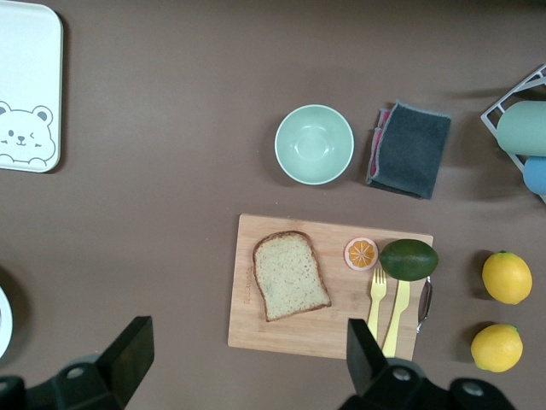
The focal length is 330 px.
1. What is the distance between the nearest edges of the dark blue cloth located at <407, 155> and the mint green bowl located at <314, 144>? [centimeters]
3.7
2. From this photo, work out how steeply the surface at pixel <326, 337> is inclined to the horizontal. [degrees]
2
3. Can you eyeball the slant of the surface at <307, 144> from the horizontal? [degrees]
5
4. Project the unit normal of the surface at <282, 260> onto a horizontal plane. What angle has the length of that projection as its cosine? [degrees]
89
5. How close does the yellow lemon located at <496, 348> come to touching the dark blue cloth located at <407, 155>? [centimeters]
24.1
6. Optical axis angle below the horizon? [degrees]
84
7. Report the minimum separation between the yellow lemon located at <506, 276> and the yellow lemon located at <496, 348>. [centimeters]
4.0
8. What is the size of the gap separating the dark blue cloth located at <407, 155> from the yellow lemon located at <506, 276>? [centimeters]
13.9
